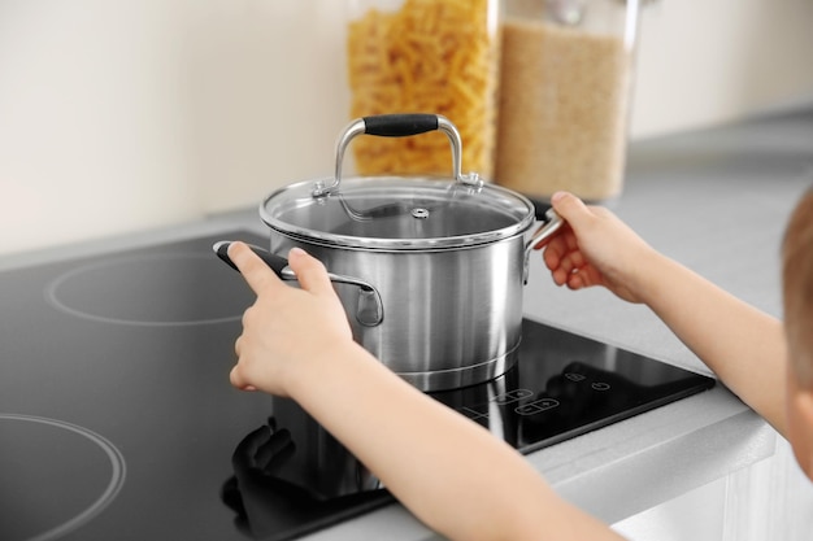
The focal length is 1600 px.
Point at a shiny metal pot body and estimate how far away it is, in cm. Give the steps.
Location: (416, 260)
Edge pixels: (327, 179), (514, 348)
Span in pixels = sqrt((514 - 327)**2 + (348 - 179)**2) = 252 px
True span ~ 17.2 cm
Depth = focal length * true span / span in pixels = 1600 * 17.2 / 252 = 109.2 cm
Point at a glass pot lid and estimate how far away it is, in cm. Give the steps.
Location: (398, 200)
Edge pixels: (262, 203), (533, 205)
Span in pixels = sqrt((533 - 262)**2 + (205 - 203)**2) = 271 px
True span ~ 19.9 cm
Depth = focal length * true span / span in pixels = 1600 * 19.9 / 271 = 117.5 cm
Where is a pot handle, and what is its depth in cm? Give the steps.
Location: (283, 271)
Edge pixels: (214, 243), (383, 309)
Span in pixels = sqrt((383 - 214)**2 + (309 - 243)**2) = 181 px
True span ~ 12.0 cm
Depth = focal length * true span / span in pixels = 1600 * 12.0 / 181 = 106.1 cm
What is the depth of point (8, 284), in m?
1.372
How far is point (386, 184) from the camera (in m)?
1.235
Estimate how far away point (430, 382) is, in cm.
108.8
